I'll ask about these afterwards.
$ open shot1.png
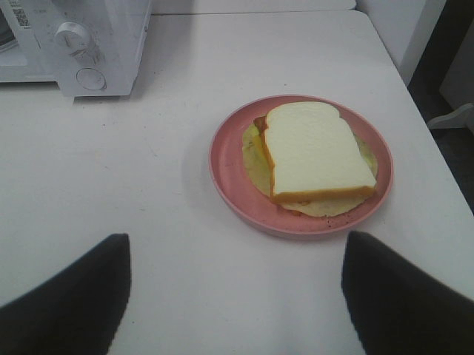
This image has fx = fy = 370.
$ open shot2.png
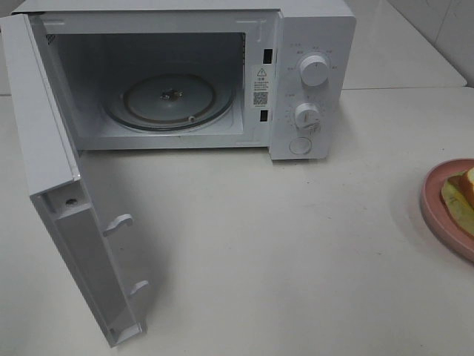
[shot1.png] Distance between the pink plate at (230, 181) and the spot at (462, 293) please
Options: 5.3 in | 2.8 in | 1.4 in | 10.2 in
10.2 in
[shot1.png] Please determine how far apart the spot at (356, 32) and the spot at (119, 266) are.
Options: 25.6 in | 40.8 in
25.6 in
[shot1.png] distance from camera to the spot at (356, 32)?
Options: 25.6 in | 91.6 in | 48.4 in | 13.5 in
25.6 in
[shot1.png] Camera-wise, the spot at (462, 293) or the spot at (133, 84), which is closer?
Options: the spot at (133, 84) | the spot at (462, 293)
the spot at (462, 293)
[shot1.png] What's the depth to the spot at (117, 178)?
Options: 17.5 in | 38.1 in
17.5 in
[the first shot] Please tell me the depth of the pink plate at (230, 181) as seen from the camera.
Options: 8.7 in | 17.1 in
17.1 in
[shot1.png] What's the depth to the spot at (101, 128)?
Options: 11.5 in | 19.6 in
19.6 in
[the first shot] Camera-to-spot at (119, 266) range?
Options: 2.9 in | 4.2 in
4.2 in
